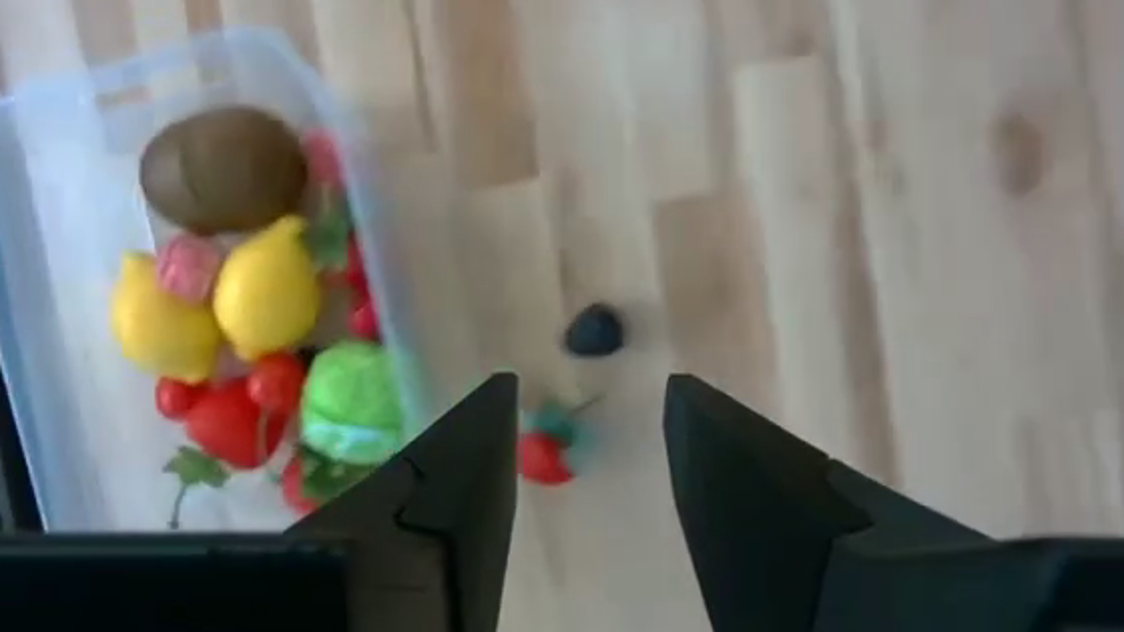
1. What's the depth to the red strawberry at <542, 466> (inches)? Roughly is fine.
Approximately 11 inches
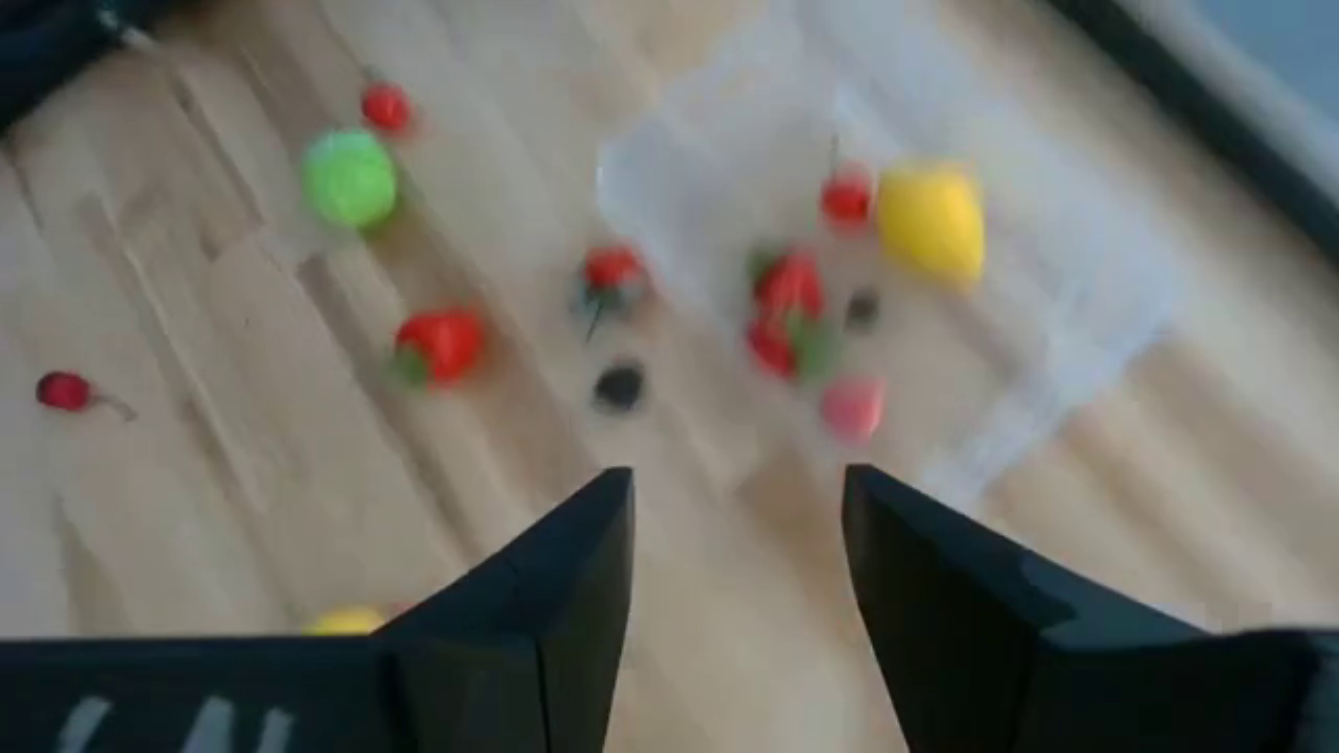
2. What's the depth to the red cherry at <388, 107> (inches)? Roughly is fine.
Approximately 15 inches
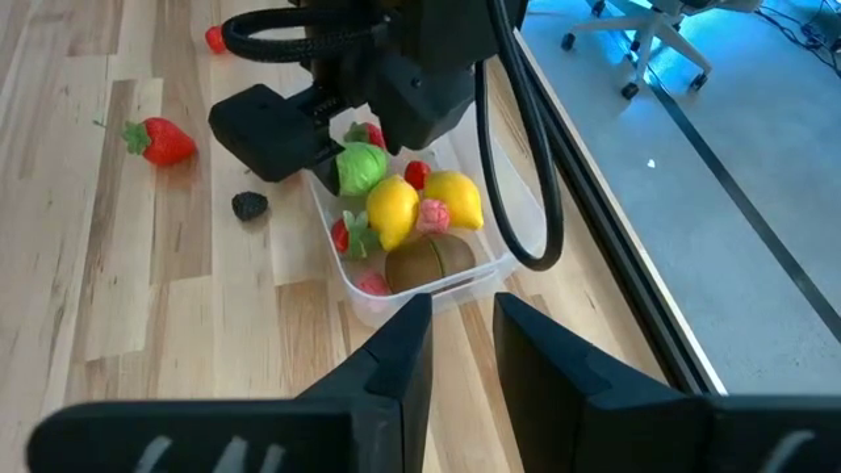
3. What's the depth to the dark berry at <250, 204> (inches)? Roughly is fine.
Approximately 13 inches
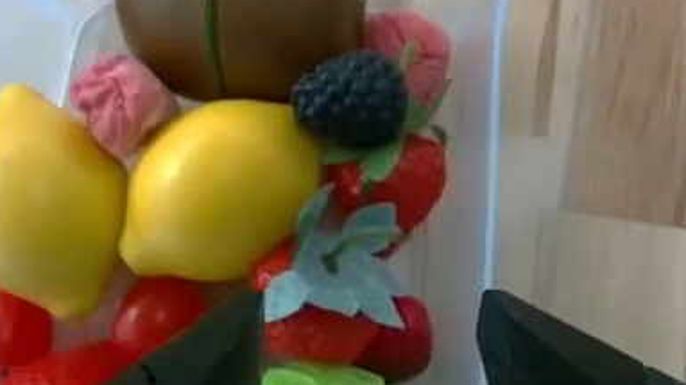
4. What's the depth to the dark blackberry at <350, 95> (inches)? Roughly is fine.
Approximately 5 inches
